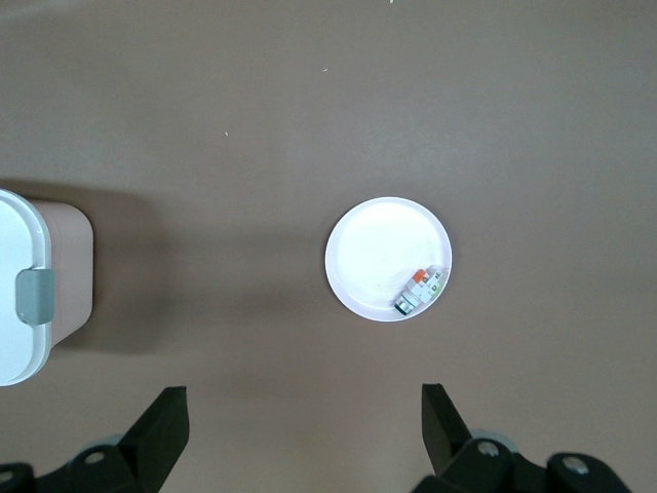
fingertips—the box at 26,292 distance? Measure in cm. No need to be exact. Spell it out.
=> Forty-four centimetres.
